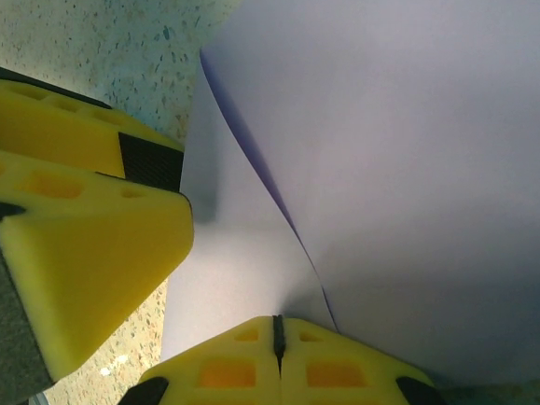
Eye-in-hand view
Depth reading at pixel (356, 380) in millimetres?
68 mm

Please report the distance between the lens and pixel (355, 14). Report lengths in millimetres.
74 mm

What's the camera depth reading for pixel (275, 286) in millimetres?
95 mm

